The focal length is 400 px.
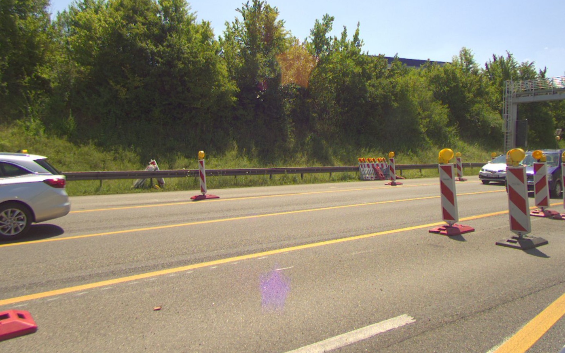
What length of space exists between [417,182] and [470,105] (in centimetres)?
2705

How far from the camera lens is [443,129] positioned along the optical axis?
37910 millimetres

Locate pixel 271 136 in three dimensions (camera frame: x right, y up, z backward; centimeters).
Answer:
(-76, 254, -2619)

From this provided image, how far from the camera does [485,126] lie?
42.0 metres

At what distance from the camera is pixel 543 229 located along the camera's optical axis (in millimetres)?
8170

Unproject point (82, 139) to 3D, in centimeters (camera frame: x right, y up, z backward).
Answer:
(-987, 173, -1916)

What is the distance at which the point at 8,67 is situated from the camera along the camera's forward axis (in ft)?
64.2

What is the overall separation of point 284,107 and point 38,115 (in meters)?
15.4

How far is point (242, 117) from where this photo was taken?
2610cm

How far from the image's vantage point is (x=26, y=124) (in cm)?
1861

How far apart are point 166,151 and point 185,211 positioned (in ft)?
39.5

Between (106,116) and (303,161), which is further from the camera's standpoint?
(303,161)

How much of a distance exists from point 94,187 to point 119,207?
4.83 m

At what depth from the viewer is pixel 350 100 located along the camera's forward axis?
105ft

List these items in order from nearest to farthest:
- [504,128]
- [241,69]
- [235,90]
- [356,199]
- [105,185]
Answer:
[356,199] → [105,185] → [235,90] → [241,69] → [504,128]

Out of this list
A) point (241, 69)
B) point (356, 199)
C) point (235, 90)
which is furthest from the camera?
point (241, 69)

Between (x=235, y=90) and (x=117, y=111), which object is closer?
(x=117, y=111)

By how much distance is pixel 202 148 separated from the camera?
73.8 feet

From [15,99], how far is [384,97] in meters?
25.4

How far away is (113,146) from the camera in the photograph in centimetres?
1938

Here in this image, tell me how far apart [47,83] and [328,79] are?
800 inches

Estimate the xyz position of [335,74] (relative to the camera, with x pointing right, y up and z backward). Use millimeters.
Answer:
(4230, 7829, -31752)

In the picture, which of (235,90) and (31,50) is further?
(235,90)
